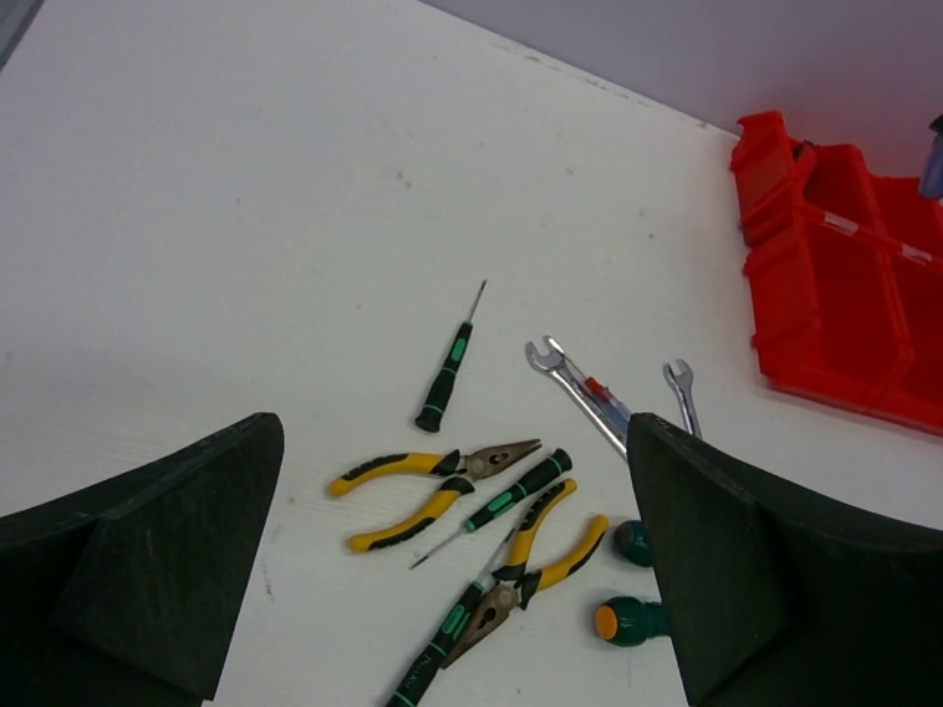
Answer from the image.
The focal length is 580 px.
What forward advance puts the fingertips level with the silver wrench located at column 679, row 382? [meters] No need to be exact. approximately 0.24 m
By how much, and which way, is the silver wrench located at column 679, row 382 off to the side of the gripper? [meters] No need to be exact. right: 0.20 m
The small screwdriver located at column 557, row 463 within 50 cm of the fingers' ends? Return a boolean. true
